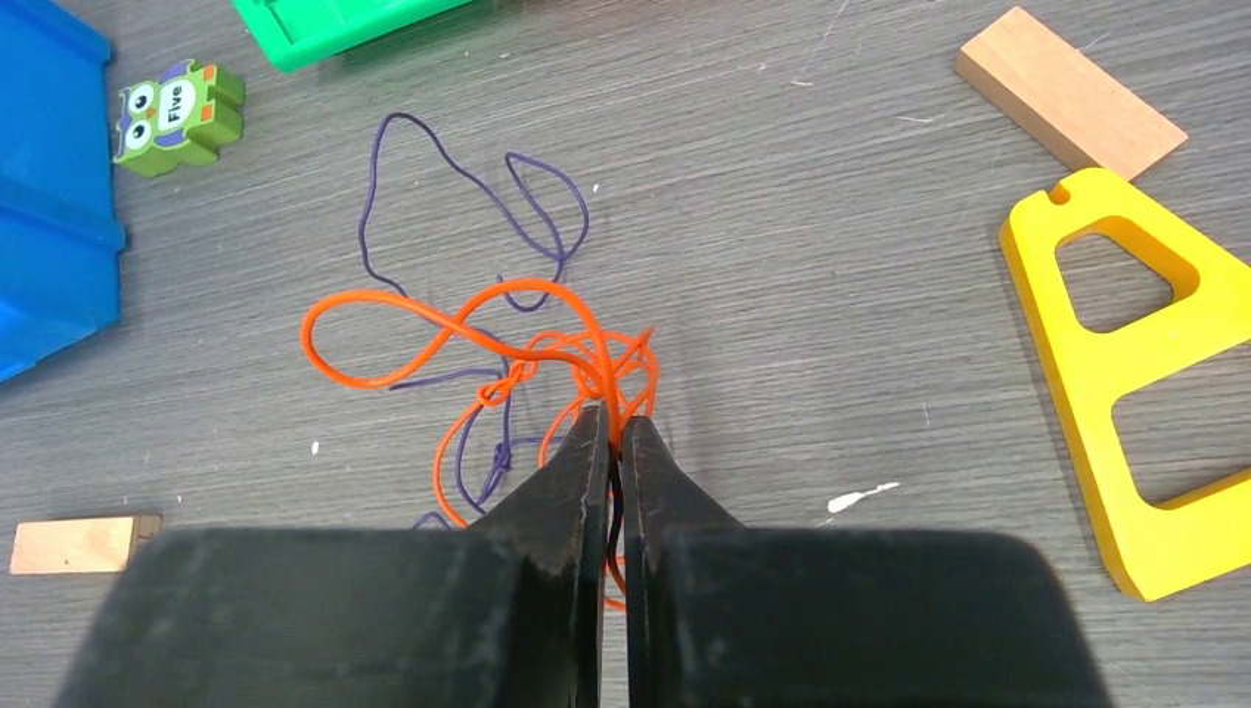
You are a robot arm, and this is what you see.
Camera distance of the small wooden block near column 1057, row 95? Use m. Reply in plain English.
The depth of the small wooden block near column 1057, row 95 is 0.220 m.
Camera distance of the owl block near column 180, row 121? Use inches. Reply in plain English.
Looking through the camera, the owl block near column 180, row 121 is about 13.3 in away.
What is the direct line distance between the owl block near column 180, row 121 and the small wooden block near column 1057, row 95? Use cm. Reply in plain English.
The estimated distance from the small wooden block near column 1057, row 95 to the owl block near column 180, row 121 is 40.8 cm.
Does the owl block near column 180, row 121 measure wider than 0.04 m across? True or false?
true
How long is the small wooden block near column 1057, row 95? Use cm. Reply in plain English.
From one end to the other, the small wooden block near column 1057, row 95 is roughly 7.4 cm.
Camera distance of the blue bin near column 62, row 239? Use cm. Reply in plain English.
Seen from the camera, the blue bin near column 62, row 239 lies at a depth of 32.3 cm.
